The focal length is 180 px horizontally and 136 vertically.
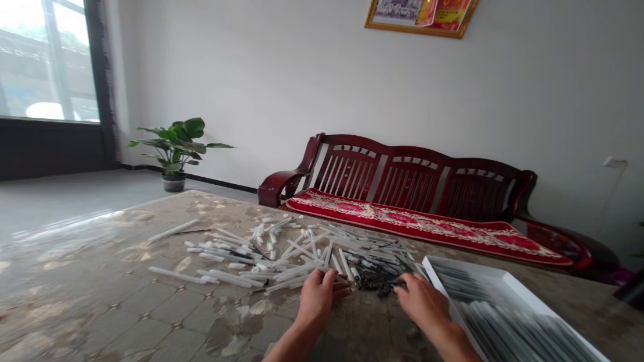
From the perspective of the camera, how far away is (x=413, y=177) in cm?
138.3

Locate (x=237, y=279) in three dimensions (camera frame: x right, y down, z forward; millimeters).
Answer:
(-172, 269, 416)

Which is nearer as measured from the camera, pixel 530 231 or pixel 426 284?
pixel 426 284

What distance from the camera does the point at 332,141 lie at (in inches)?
57.56

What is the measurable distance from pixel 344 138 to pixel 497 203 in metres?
1.400

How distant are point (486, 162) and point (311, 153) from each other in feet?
4.591

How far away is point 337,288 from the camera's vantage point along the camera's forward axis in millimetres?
382

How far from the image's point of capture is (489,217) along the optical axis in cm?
131.0

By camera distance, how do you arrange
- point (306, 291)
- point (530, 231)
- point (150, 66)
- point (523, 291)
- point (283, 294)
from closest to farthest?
point (306, 291)
point (283, 294)
point (523, 291)
point (530, 231)
point (150, 66)

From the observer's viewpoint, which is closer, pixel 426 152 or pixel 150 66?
pixel 426 152

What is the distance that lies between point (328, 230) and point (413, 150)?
1178 mm

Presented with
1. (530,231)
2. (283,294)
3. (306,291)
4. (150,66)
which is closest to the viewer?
(306,291)

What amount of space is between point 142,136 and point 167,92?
2.422ft

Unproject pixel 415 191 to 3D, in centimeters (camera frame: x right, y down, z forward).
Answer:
(75.6, 11.2, 140.7)

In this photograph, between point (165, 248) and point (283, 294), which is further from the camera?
point (165, 248)

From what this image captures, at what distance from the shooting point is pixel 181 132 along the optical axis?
1718 mm

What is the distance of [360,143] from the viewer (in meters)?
1.441

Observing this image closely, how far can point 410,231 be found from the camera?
37.75 inches

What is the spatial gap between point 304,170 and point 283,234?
37.00 inches

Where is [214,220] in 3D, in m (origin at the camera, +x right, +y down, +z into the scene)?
(-0.338, 0.163, 0.639)

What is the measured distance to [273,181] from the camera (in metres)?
1.046

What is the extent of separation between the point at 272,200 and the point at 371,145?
927mm

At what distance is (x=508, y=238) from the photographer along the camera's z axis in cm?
110.2
